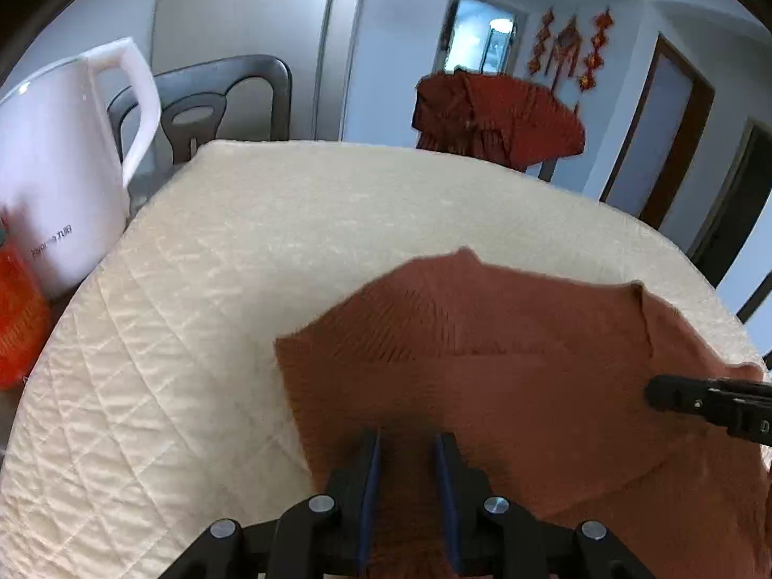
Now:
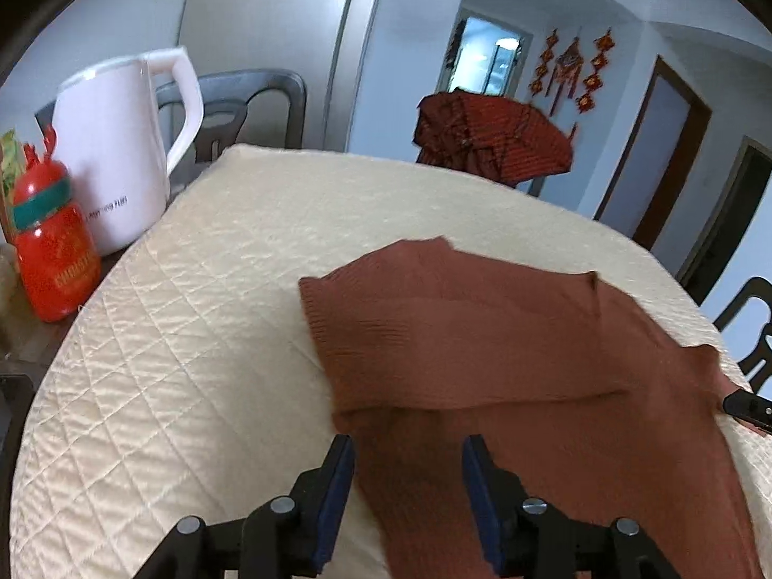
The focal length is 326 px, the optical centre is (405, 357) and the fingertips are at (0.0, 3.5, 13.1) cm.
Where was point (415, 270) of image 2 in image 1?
[436, 305]
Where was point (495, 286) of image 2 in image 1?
[532, 314]
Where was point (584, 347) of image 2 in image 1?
[637, 385]
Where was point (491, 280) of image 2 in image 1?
[527, 305]
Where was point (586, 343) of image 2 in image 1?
[638, 379]
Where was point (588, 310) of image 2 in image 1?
[635, 333]
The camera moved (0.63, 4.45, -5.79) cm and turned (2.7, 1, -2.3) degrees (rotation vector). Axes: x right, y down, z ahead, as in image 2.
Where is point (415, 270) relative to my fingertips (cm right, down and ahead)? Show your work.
In image 1: (436, 305)
Lens distortion: small
Corrected for the turn = (436, 305) rotated by (-2.7, -1, 2.3) degrees = (432, 322)
Parallax in y = 322 - 270 = 52 px
Pixels from centre = 322 - 357 = -35 px
Depth = (focal length * move down - pixels from centre * move ahead) / parallax = (326 * 4.45 - (-35) * (-5.79)) / 52 = (1450.7 - 202.65) / 52 = 1248.05 / 52 = 24.0 cm
Right of the camera = (x - centre x) * depth / focal length = (415 - 405) * 24.0 / 326 = 0.7 cm
Down from the camera = (y - centre y) * depth / focal length = (270 - 357) * 24.0 / 326 = -6.4 cm
From the fingertips = (right, down, depth) - fingertips = (0.7, -6.4, 24.0) - (0.0, 3.5, 13.1) = (0.7, -9.9, 10.9) cm
Would closing now pinch that exact spot? no
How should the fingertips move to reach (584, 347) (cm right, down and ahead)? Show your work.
In image 1: (637, 385)
Lens distortion: too large to triangulate
Estimated depth ~ 22.8 cm
Right of the camera ~ 14.0 cm
Down from the camera ~ -0.8 cm
From the fingertips = (right, down, depth) - fingertips = (14.0, -0.8, 22.8) - (0.0, 3.5, 13.1) = (14.0, -4.3, 9.7) cm
Would closing now pinch that exact spot? no
